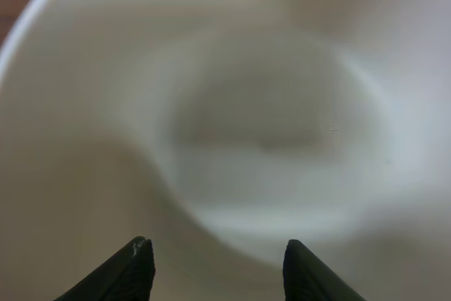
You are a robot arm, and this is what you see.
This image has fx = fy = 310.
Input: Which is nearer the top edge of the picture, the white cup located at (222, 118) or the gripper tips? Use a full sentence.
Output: The white cup located at (222, 118) is closer to the top edge than the gripper tips.
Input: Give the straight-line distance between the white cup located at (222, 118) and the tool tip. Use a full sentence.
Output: From the end effector fingertips to the white cup located at (222, 118) it is 0.062 meters.
